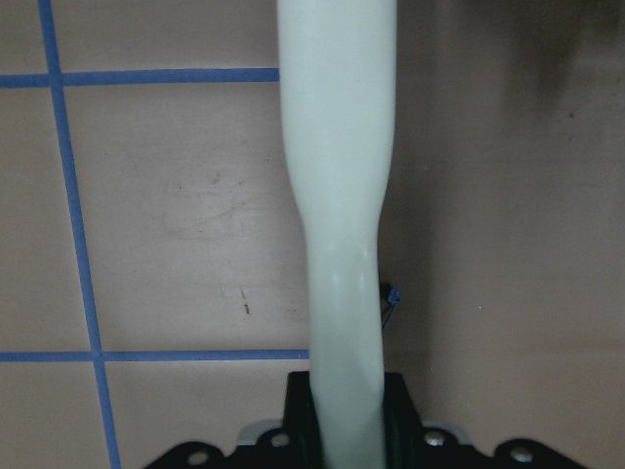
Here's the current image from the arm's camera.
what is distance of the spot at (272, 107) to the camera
35.9 centimetres.
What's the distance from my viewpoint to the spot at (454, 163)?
36.8 centimetres.
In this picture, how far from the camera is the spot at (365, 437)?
14.0 centimetres.
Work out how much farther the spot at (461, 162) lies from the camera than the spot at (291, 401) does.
23.2 centimetres.
